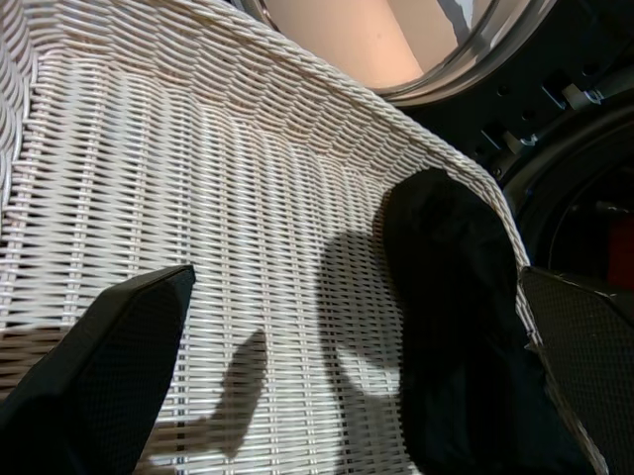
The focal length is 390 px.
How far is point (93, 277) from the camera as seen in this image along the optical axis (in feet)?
0.62

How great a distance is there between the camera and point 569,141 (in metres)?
0.39

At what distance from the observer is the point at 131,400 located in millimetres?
77

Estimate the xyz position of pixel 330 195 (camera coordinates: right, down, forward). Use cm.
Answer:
(1.3, -3.8, 32.7)

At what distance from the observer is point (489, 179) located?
0.43 m

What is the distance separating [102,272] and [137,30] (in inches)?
5.81

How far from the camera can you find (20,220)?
0.18m

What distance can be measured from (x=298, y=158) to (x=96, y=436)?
0.900ft

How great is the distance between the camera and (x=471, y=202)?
32.4 cm

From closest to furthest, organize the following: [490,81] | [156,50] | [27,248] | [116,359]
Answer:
1. [116,359]
2. [27,248]
3. [156,50]
4. [490,81]

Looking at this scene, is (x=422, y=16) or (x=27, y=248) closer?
(x=27, y=248)

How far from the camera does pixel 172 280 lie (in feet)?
0.32

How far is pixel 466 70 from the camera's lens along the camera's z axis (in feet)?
1.15

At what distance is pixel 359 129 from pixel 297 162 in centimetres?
6.4

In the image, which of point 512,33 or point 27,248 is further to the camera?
point 512,33

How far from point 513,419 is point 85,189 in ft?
1.00

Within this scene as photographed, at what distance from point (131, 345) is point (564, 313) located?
0.313 ft

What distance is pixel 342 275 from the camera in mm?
303

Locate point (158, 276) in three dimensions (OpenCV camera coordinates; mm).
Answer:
(-37, 9, 93)

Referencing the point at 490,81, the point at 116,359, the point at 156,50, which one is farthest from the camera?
the point at 490,81

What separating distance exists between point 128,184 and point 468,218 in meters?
0.26

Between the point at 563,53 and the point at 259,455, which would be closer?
the point at 259,455

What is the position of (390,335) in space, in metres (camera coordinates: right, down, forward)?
(0.062, 0.077, 0.313)
